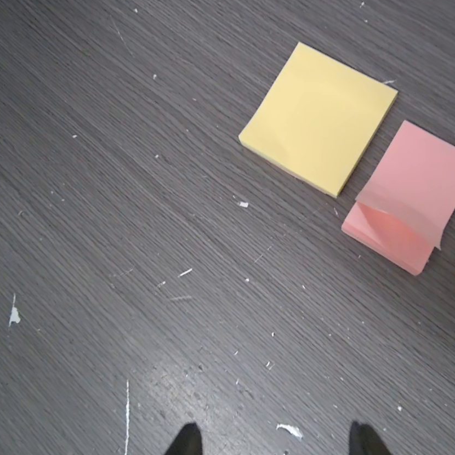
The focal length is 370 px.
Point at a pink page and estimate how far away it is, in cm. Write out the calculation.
Location: (409, 197)
Opposite edges: (381, 254), (441, 140)
Apparent span = √((441 - 381)² + (254 - 140)²) = 129 px
Actual span ≈ 7.8 cm
Distance = focal length × actual span / apparent span = 370 × 7.8 / 129 = 22.4 cm
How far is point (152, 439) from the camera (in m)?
0.232
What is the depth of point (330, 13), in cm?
26.0
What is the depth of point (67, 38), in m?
0.289
